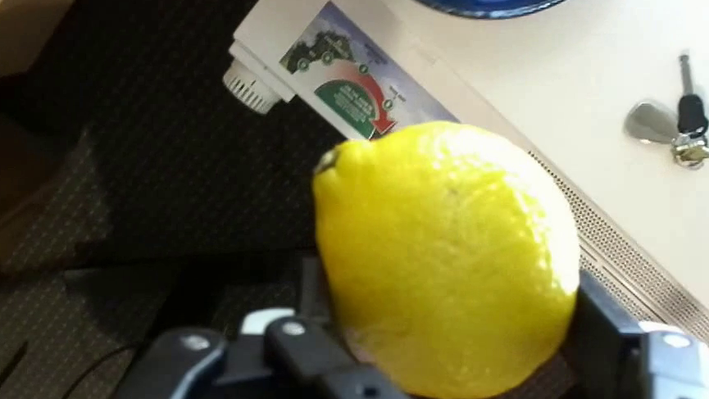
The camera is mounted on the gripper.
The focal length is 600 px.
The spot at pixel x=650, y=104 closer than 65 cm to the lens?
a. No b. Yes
b. Yes
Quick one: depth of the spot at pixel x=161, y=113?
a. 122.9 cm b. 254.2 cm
a. 122.9 cm
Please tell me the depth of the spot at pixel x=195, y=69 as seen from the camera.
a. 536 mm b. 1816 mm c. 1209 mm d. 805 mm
c. 1209 mm
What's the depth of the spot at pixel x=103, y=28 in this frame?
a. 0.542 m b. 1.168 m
b. 1.168 m
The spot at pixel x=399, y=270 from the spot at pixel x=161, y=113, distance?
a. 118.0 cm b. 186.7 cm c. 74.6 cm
a. 118.0 cm
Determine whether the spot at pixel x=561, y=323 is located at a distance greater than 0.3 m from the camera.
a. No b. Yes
a. No
